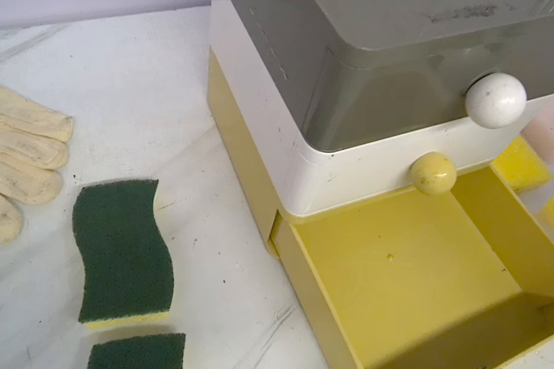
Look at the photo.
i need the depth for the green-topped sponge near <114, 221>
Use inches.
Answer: Depth: 13.4 inches.
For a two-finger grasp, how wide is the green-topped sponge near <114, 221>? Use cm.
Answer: Around 6.7 centimetres across.
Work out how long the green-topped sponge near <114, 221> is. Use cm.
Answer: Around 11.4 centimetres, longest side.
